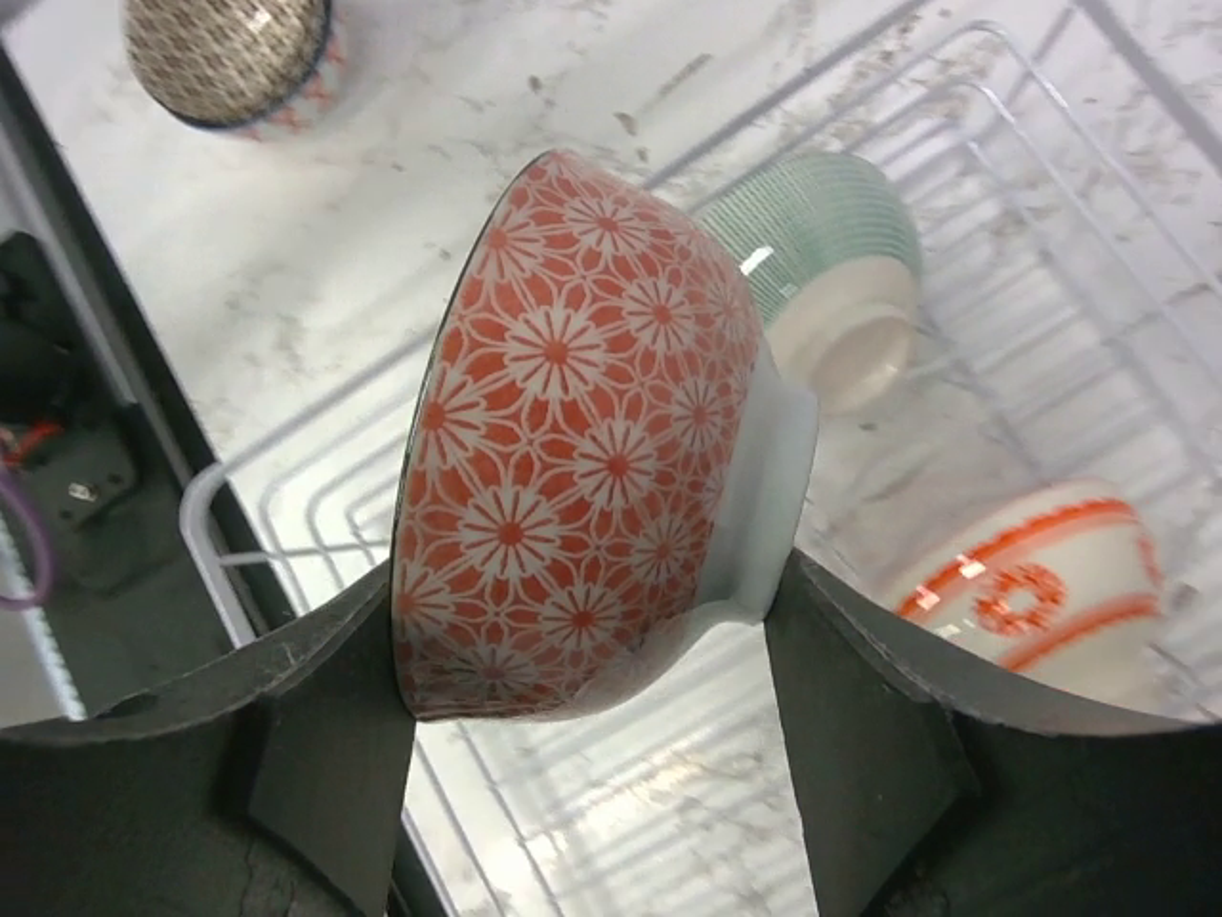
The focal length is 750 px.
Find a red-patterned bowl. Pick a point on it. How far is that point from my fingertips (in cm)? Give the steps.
Where the fingertips would meet: at (597, 564), depth ≈ 14.9 cm
Red-patterned bowl: at (613, 440), depth ≈ 10.5 cm
Ahead = object depth - fingertip depth = 10.5 - 14.9 = -4.4 cm
Right of the fingertips ≈ 0.3 cm
Down from the fingertips ≈ -2.3 cm
Straight-line distance = √(ahead² + right² + down²) = √((-4.4)² + 0.3² + (-2.3)²) = 5.0 cm
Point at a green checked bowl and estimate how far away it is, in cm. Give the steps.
Pixel: (821, 237)
Opposite edges: (775, 165), (893, 380)
Size in the image = √((893 - 775)² + (380 - 165)²) = 245 px
True size ≈ 9.2 cm
Depth = focal length × true size / size in the image = 750 × 9.2 / 245 = 28.2 cm
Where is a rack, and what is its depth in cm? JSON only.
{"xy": [1054, 163], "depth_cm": 36.2}
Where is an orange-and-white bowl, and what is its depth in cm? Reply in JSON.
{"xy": [1045, 591], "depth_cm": 22.9}
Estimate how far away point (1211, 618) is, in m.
0.329
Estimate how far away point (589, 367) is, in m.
0.105
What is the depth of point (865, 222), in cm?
26.5
